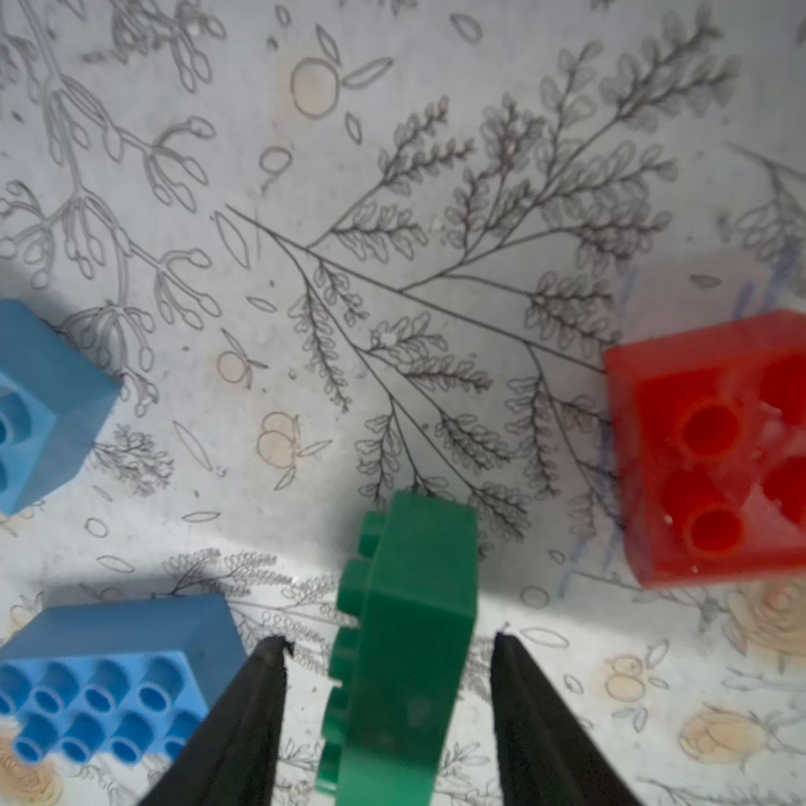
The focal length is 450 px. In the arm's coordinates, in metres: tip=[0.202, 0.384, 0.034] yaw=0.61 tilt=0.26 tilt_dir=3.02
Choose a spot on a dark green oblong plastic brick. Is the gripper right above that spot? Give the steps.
Dark green oblong plastic brick: pixel (410, 583)
Spot straight below the gripper: (390, 660)
Gap right in the picture ≈ 0.005 m
Gap up in the picture ≈ 0.027 m
Picture right, in the arm's axes = (cos(yaw), sin(yaw)) = (cos(0.61), sin(0.61)) = (0.820, 0.573)
Picture up, in the arm's axes = (-sin(yaw), cos(yaw)) = (-0.573, 0.820)
Move = gap right · picture right + gap up · picture up = 0.005 · (0.820, 0.573) + 0.027 · (-0.573, 0.820) = (-0.011, 0.025) m
Goal = tip + move = (0.202, 0.384) + (-0.011, 0.025) = (0.191, 0.409) m
Distance to move = √((-0.011)² + 0.025²) = 0.027 m
Lined up (within 0.02 m)? 0.027 ≥ 0.02, so no
